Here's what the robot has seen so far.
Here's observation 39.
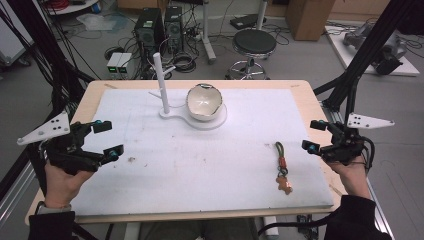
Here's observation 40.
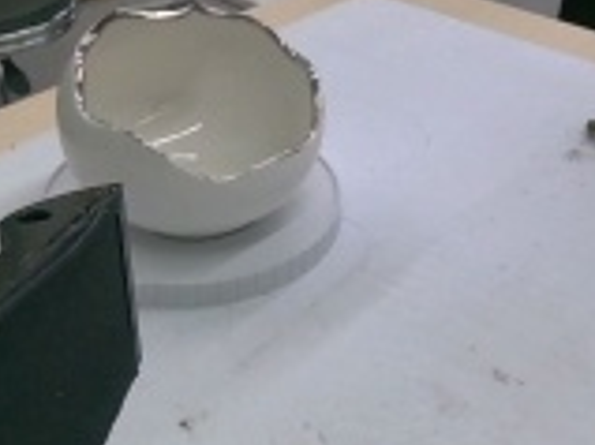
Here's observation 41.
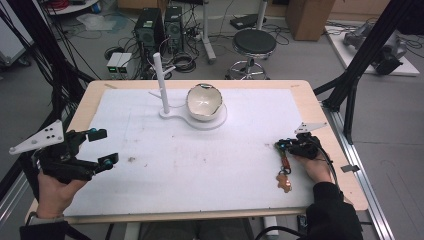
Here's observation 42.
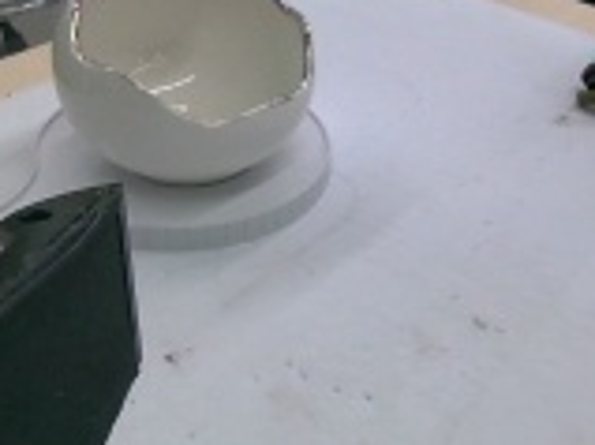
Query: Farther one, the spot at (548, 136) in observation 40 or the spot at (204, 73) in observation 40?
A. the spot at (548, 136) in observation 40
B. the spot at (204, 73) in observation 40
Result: A.
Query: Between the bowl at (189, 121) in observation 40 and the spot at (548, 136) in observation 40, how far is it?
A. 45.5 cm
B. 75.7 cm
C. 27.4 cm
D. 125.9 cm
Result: C.
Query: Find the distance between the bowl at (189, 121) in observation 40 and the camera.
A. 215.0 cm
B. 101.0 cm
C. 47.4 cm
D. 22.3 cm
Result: C.
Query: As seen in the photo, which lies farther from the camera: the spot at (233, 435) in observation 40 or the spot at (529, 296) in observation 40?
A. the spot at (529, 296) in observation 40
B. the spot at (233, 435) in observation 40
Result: A.
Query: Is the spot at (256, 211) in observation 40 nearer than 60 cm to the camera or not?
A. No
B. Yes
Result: B.
